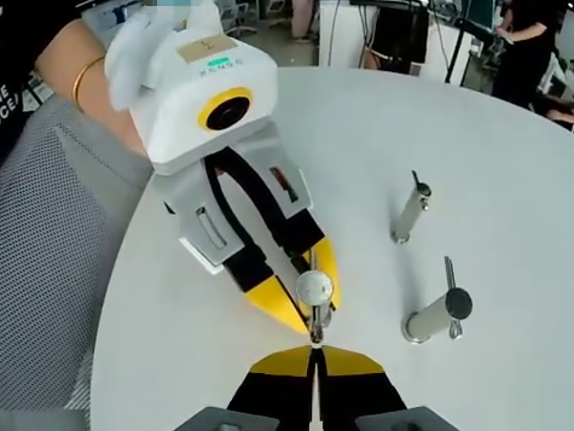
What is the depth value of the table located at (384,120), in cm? 32.3
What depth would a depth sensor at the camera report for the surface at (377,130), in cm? 30.7
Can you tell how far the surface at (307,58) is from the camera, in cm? 247.3
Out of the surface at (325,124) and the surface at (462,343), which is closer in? surface at (462,343)
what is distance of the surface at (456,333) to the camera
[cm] 10.3
